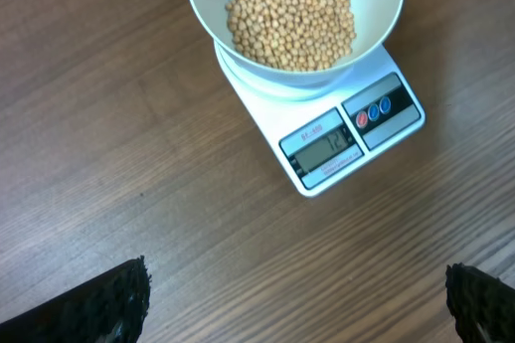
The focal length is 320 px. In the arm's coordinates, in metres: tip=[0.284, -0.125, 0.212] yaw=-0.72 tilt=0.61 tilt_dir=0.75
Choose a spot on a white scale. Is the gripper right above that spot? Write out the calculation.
White scale: at (330, 125)
Going straight down, the gripper lands at: (289, 233)
Gap right in the picture ~ 0.038 m
Gap up in the picture ~ 0.104 m
Picture right, in the arm's axes = (cos(yaw), sin(yaw)) = (cos(-0.72), sin(-0.72)) = (0.752, -0.659)
Picture up, in the arm's axes = (-sin(yaw), cos(yaw)) = (0.659, 0.752)
Move = gap right * picture right + gap up * picture up = 0.038 * (0.752, -0.659) + 0.104 * (0.659, 0.752) = (0.097, 0.053) m
Goal = tip + move = (0.284, -0.125) + (0.097, 0.053) = (0.381, -0.072) m
Distance to move = sqrt(0.097**2 + 0.053**2) = 0.111 m
Lined up (within 0.02 m)? 0.111 >= 0.02, so no
